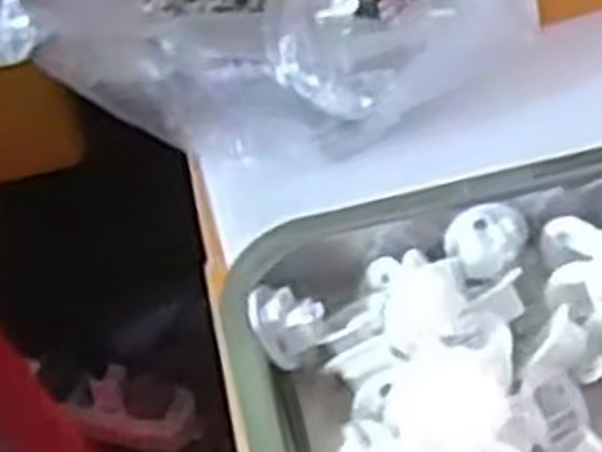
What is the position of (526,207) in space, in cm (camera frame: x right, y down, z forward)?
(9.8, -0.8, 53.0)

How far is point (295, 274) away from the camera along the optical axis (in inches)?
20.34

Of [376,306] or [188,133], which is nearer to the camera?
[376,306]

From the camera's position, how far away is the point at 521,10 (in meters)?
0.501

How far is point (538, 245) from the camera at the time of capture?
0.526m

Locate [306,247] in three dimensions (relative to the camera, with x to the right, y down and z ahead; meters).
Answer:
(0.003, 0.009, 0.521)

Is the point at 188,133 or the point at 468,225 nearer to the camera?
the point at 468,225

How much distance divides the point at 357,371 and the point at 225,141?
6.28 inches

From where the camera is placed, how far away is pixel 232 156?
0.598m

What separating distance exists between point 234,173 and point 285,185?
25 millimetres

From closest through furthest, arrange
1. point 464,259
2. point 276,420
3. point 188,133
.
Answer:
1. point 276,420
2. point 464,259
3. point 188,133

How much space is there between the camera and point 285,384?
0.497 m

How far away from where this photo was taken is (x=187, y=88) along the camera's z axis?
0.583 meters

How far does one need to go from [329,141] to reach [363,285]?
9.1cm

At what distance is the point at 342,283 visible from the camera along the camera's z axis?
526 mm

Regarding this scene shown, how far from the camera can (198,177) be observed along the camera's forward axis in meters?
0.603

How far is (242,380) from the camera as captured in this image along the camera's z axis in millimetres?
475

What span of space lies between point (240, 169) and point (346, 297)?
106 millimetres

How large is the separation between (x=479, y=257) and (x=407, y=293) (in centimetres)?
3.7

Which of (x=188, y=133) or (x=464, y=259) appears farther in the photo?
(x=188, y=133)

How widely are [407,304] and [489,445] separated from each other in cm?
7.7

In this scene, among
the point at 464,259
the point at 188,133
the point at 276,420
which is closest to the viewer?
the point at 276,420

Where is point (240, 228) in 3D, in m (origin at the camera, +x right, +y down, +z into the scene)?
(-0.029, 0.001, 0.592)
